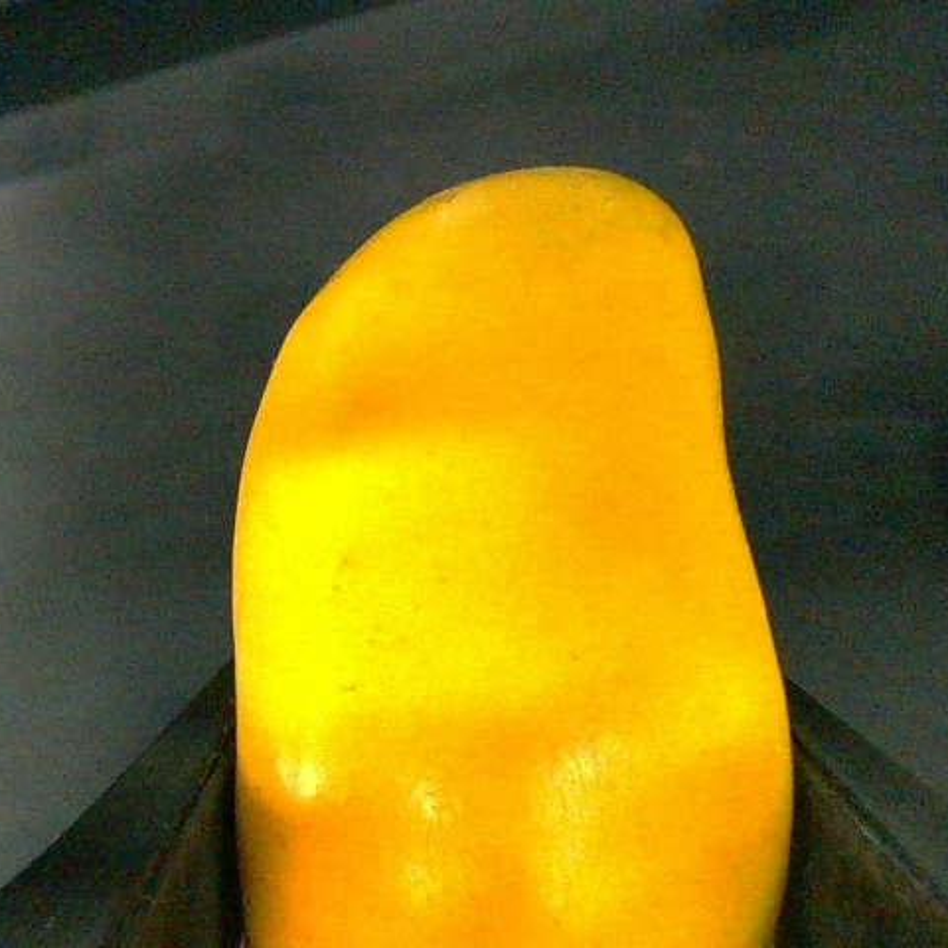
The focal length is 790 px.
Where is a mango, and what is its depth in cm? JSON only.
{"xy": [514, 715], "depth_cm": 6.8}
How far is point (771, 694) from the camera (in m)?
0.072
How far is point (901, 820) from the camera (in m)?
0.067
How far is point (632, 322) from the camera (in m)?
0.080
